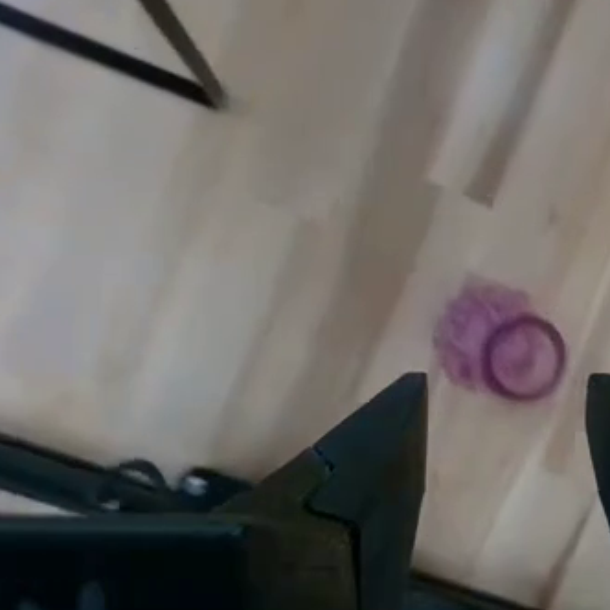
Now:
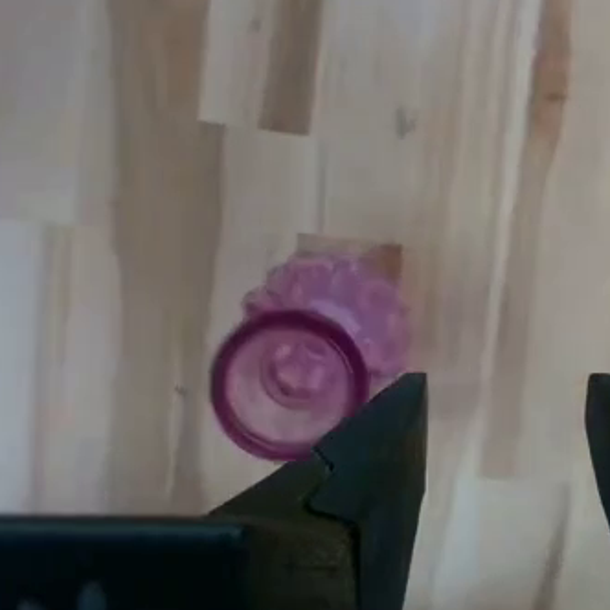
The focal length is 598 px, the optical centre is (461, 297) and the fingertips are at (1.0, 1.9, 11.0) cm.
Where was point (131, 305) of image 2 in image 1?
[343, 289]
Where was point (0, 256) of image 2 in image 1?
[266, 233]
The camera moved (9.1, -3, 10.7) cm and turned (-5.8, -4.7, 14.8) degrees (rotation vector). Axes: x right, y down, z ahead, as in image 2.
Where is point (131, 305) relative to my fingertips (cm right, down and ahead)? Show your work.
Same point in image 1: (343, 289)
Lens distortion: small
With the camera's turn undone = (343, 289) rotated by (5.8, 4.7, -14.8) degrees = (387, 253)
Shift in x = 387 - 131 = 256 px
Pixels from centre = 387 - 461 = -74 px
Depth = (focal length · move right - pixels from centre · move ahead) / shift = (598 · 9.1 - (-74) · 10.7) / 256 = (5441.8 - (-791.8)) / 256 = 6233.6 / 256 = 24.4 cm
Right of the camera = (x - centre x) · depth / focal length = (131 - 461) · 24.4 / 598 = -13.5 cm
Down from the camera = (y - centre y) · depth / focal length = (305 - 297) · 24.4 / 598 = 0.3 cm
From the fingertips = (right, down, depth) - fingertips = (-13.5, 0.3, 24.4) - (1.0, 1.9, 11.0) = (-14.5, -1.6, 13.4) cm
Between the fingers? no
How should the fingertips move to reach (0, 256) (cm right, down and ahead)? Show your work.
Same point in image 1: (266, 233)
Lens distortion: small
With the camera's turn undone = (266, 233) rotated by (5.8, 4.7, -14.8) degrees = (299, 219)
Shift in x = 299 - 0 = 299 px
Pixels from centre = 299 - 461 = -162 px
Depth = (focal length · move right - pixels from centre · move ahead) / shift = (598 · 9.1 - (-162) · 10.7) / 299 = (5441.8 - (-1733.4)) / 299 = 7175.2 / 299 = 24.0 cm
Right of the camera ≈ -18.8 cm
Down from the camera ≈ -1.7 cm
From the fingertips = (right, down, depth) - fingertips = (-18.8, -1.7, 24.0) - (1.0, 1.9, 11.0) = (-19.8, -3.6, 13.0) cm
Between the fingers? no
